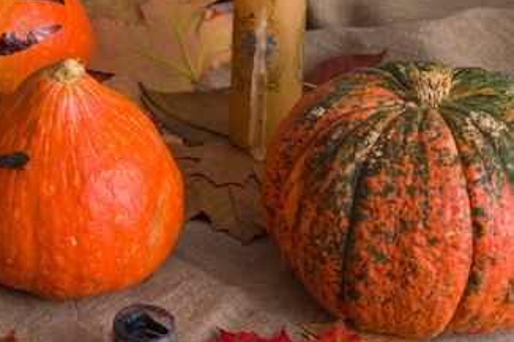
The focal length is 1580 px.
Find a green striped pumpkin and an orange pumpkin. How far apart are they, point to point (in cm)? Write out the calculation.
Green striped pumpkin: pixel (401, 199), depth ≈ 87.9 cm
Orange pumpkin: pixel (68, 189), depth ≈ 90.9 cm
Gap across the image ≈ 18.5 cm
Depth gap = 90.9 - 87.9 = 3.0 cm
Distance = √(gap across the image² + depth gap²) = √(18.5² + 3.0²) = 18.7 cm
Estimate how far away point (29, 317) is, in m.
0.943
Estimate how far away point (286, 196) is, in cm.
93.3
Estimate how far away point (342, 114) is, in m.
0.924
